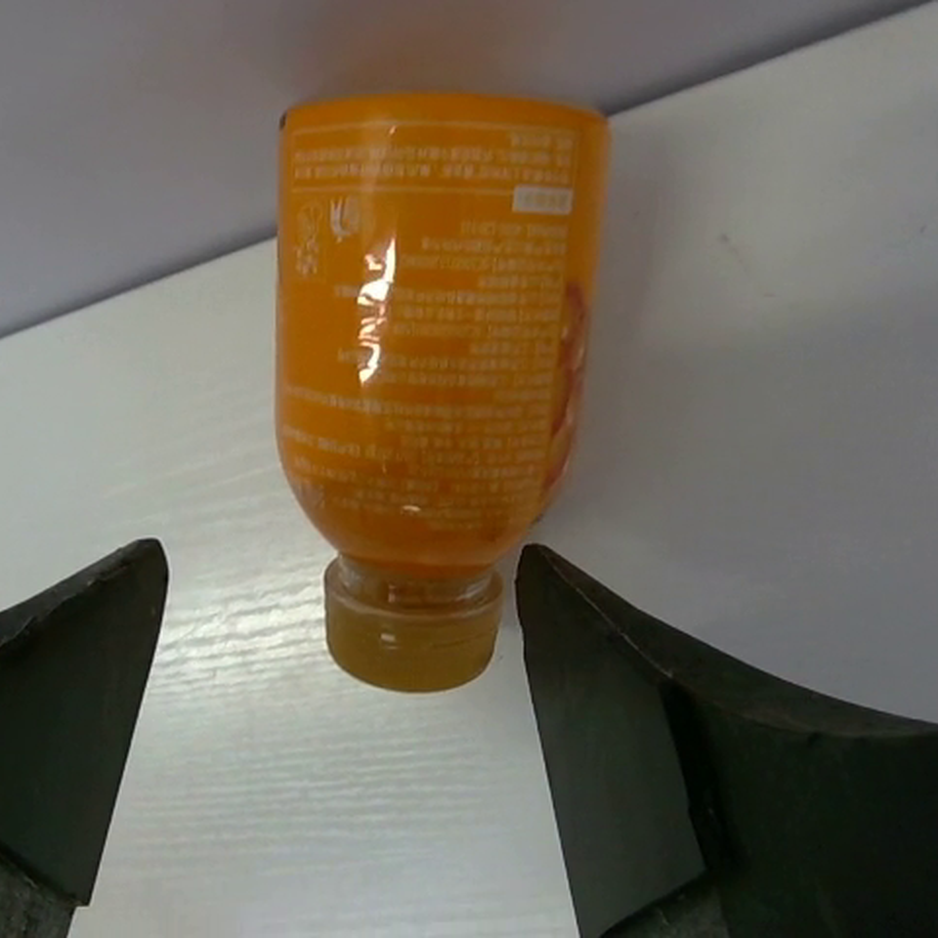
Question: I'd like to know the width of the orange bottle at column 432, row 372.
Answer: 2.3 in.

